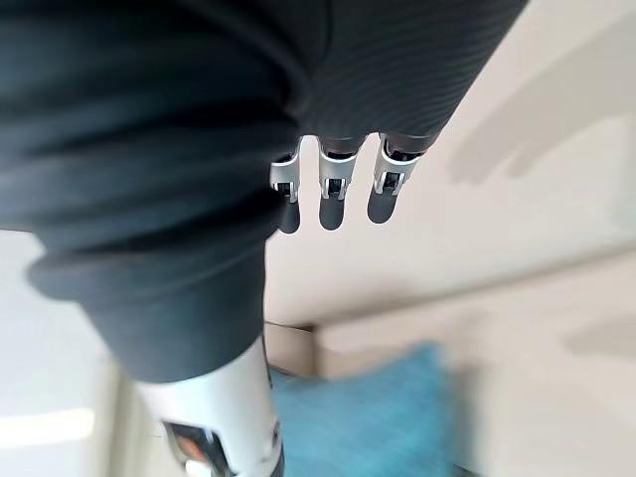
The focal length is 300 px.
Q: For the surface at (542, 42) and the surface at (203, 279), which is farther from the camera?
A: the surface at (542, 42)
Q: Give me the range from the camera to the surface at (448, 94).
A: 73 mm
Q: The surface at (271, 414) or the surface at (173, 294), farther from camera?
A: the surface at (271, 414)
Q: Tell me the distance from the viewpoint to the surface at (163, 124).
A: 43 mm
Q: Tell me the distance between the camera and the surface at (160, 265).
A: 51 mm
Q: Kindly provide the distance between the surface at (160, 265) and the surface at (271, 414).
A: 64 mm
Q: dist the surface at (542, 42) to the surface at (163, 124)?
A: 204 mm
